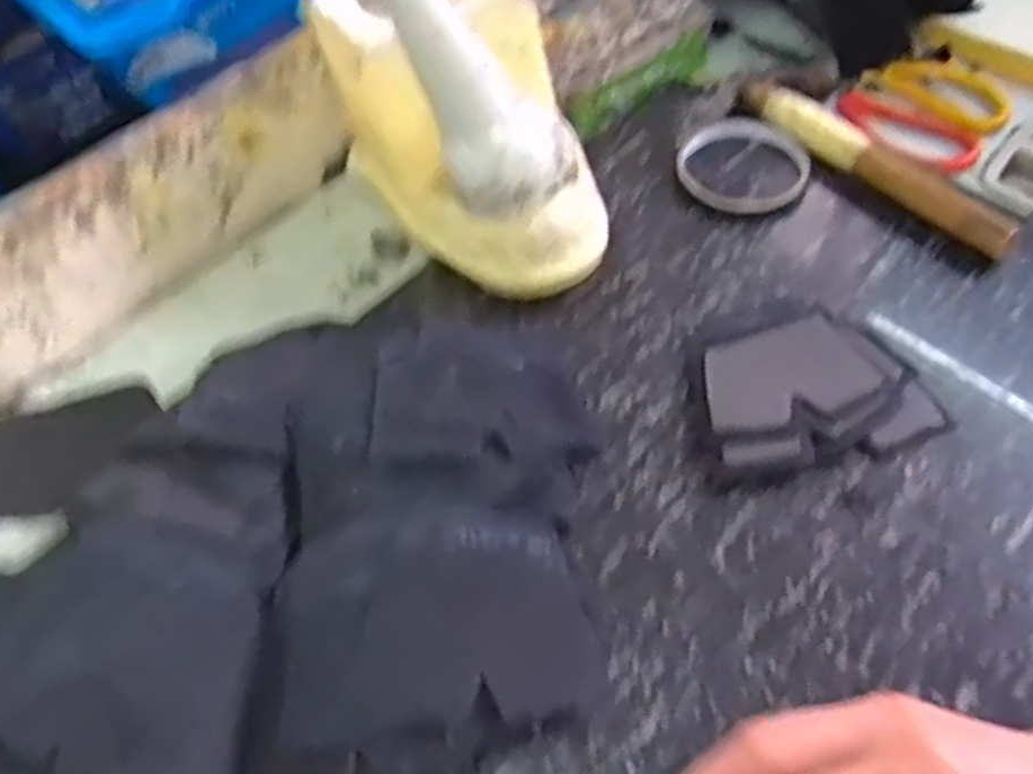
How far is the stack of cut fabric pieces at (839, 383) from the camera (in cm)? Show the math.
Endpoints: (719, 463), (948, 417)
Physical size ≈ 11.8 cm
Apparent size = √((948 − 719)² + (463 − 417)²) = 234 px
Focal length ≈ 900 px
Depth = focal length × physical size ÷ apparent size = 900 × 11.8 ÷ 234 = 45.4 cm
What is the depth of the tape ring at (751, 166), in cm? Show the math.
Endpoints: (674, 166), (811, 166)
Physical size ≈ 8.6 cm
Apparent size = 811 − 674 = 137 px
Depth = focal length × physical size ÷ apparent size = 900 × 8.6 ÷ 137 = 56.5 cm
